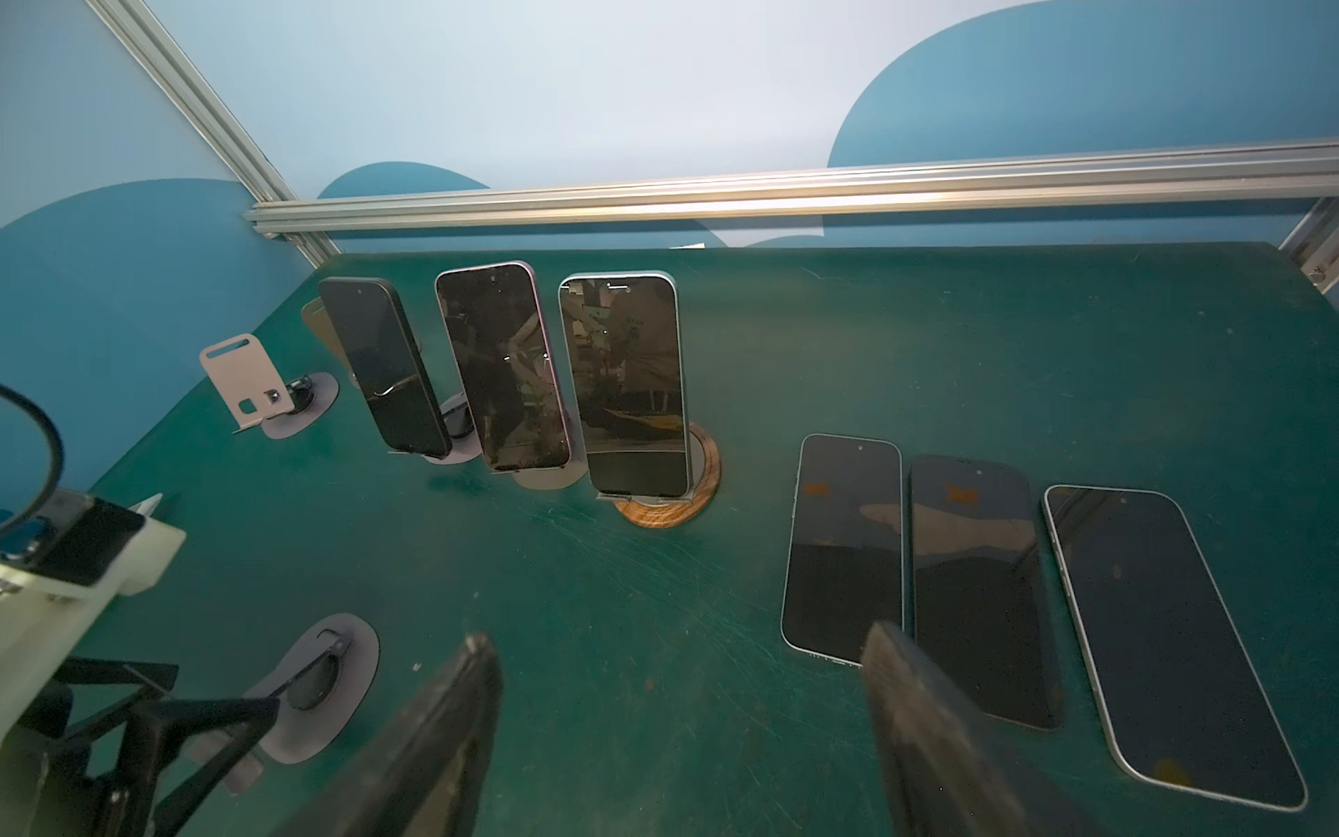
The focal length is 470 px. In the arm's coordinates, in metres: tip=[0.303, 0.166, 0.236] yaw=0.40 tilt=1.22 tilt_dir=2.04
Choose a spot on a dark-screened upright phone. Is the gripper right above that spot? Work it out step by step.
Dark-screened upright phone: pixel (630, 384)
Where the gripper would land: (745, 776)
Offset right in the picture: about -0.044 m
Offset up in the picture: about 0.172 m
Picture right, in the arm's axes = (cos(yaw), sin(yaw)) = (cos(0.40), sin(0.40)) = (0.921, 0.389)
Picture up, in the arm's axes = (-sin(yaw), cos(yaw)) = (-0.389, 0.921)
Move = offset right * picture right + offset up * picture up = -0.044 * (0.921, 0.389) + 0.172 * (-0.389, 0.921) = (-0.107, 0.141) m
Target = tip + move = (0.303, 0.166) + (-0.107, 0.141) = (0.196, 0.307) m
Distance to move = sqrt((-0.107)^2 + 0.141^2) = 0.177 m
Lined up (within 0.02 m)? 0.177 >= 0.02, so no
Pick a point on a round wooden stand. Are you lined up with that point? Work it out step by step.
Round wooden stand: pixel (706, 464)
Where the gripper would land: (745, 776)
Offset right in the picture: about -0.009 m
Offset up in the picture: about 0.183 m
Picture right, in the arm's axes = (cos(yaw), sin(yaw)) = (cos(0.40), sin(0.40)) = (0.921, 0.389)
Picture up, in the arm's axes = (-sin(yaw), cos(yaw)) = (-0.389, 0.921)
Move = offset right * picture right + offset up * picture up = -0.009 * (0.921, 0.389) + 0.183 * (-0.389, 0.921) = (-0.079, 0.165) m
Target = tip + move = (0.303, 0.166) + (-0.079, 0.165) = (0.224, 0.331) m
Distance to move = sqrt((-0.079)^2 + 0.165^2) = 0.183 m
Lined up (within 0.02 m)? 0.183 >= 0.02, so no
